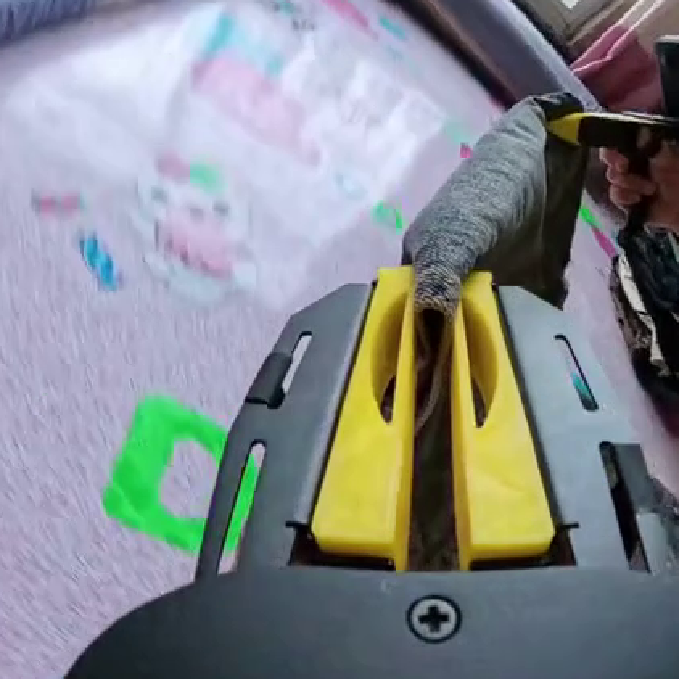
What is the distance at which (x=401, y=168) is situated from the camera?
0.655 metres

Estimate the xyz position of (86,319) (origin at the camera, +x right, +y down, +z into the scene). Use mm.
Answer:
(-181, -9, 305)

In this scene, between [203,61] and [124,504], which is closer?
[124,504]

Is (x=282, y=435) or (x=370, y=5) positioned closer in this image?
(x=282, y=435)

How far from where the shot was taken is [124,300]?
12.97 inches

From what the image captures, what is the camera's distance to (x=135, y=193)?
14.67 inches

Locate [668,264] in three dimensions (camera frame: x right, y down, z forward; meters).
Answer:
(0.685, -0.143, 0.770)

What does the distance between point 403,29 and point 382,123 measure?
614 mm

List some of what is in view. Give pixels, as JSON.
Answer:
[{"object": "jeans", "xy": [481, 211]}]

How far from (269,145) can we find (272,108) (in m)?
0.077

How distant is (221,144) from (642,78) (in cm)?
176.8

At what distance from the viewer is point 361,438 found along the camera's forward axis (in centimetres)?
8.2

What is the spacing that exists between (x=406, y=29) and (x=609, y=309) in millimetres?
937

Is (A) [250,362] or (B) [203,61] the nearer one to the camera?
(A) [250,362]

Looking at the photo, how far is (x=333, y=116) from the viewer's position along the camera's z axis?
0.615 m

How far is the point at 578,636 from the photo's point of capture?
0.145 feet

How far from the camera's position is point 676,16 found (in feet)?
3.580

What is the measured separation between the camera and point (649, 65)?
1259 millimetres
